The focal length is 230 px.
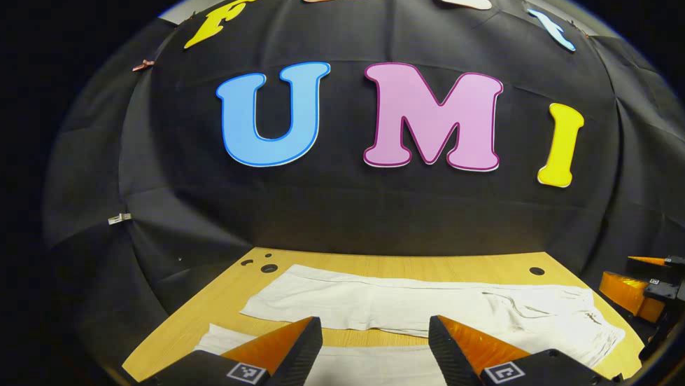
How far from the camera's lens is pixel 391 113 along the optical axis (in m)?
0.488

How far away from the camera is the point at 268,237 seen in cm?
73.4

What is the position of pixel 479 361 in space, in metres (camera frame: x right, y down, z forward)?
(0.062, 0.089, 0.061)

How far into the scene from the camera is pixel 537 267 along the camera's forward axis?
18.40 inches

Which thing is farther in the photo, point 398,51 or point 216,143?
point 216,143

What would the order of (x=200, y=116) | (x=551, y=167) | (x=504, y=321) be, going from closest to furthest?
1. (x=504, y=321)
2. (x=551, y=167)
3. (x=200, y=116)

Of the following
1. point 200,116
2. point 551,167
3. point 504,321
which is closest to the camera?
point 504,321

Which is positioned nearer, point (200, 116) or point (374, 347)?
point (374, 347)

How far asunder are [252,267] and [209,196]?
1.019ft

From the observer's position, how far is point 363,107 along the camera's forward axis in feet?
1.643

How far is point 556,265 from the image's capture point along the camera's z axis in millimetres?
442

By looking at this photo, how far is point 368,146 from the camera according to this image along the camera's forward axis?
53.2 centimetres

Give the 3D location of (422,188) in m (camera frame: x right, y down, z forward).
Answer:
(0.203, -0.015, 0.548)

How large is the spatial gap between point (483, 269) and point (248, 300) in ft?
2.200

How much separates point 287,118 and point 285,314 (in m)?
0.535

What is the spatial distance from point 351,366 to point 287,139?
583 millimetres

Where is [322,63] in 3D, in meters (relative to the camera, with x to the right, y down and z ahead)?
(-0.065, -0.373, 0.478)

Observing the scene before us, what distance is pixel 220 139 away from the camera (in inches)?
23.15

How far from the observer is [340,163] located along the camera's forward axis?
56.5 centimetres

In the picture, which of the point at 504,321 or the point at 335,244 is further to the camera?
the point at 335,244

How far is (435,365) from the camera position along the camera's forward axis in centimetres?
24.6

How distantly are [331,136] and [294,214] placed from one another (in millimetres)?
285

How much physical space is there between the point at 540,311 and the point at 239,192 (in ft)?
2.994
